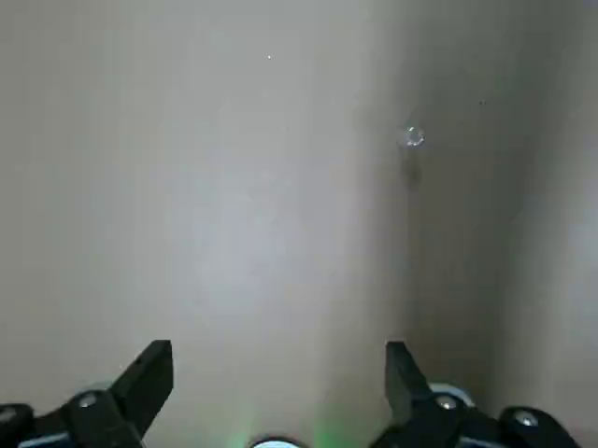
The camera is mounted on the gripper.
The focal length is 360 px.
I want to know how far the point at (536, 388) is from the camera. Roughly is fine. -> 647 millimeters
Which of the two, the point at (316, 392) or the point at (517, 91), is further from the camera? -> The point at (316, 392)
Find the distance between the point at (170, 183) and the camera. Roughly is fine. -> 599 millimeters
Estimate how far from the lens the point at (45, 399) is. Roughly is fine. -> 690 millimeters
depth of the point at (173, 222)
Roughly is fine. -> 613 millimeters
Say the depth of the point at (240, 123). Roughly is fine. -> 575 millimeters
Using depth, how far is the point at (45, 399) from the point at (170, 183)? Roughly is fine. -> 495 millimeters
